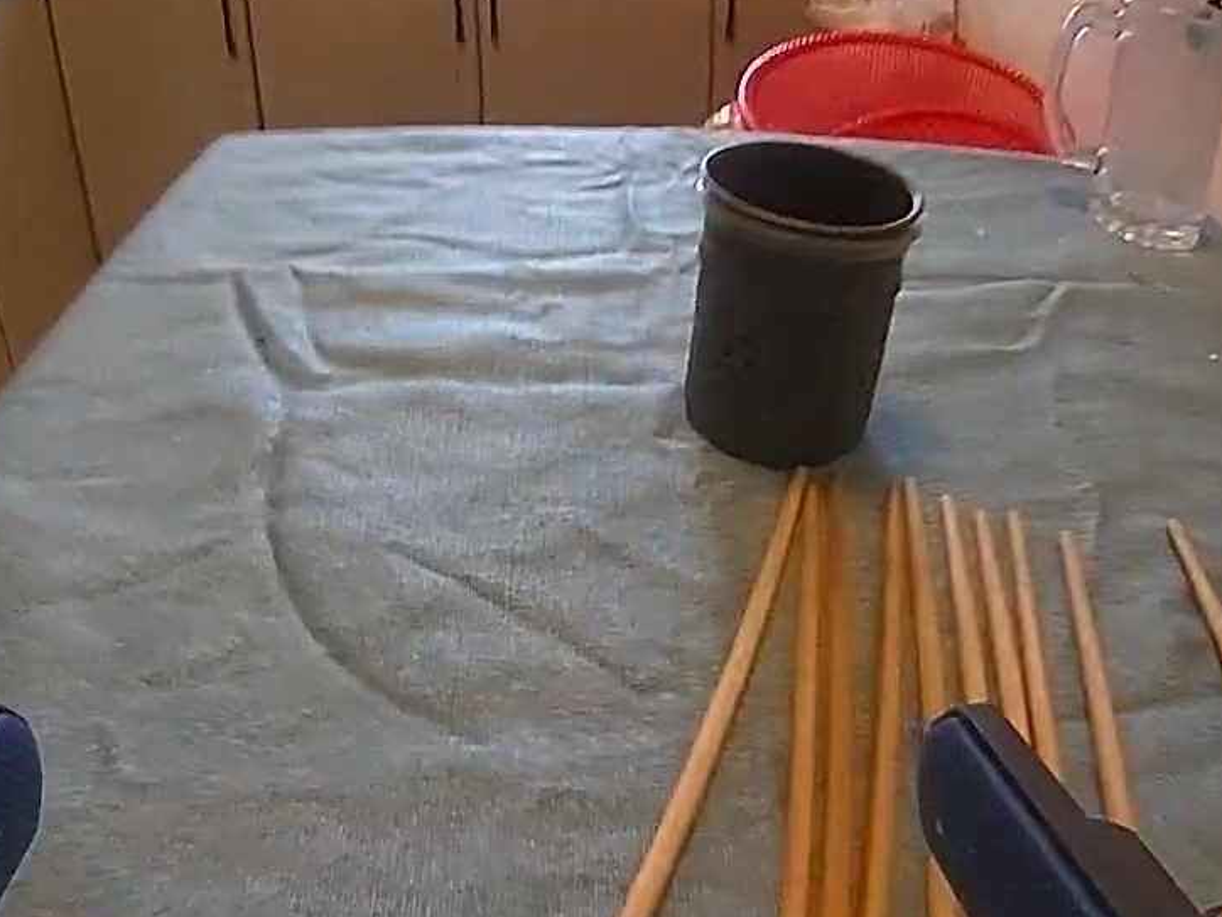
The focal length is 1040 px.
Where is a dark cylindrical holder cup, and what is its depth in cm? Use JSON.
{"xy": [800, 301], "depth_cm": 34.0}
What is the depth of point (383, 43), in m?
1.564
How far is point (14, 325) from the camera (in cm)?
152.3
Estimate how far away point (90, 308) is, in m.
0.498
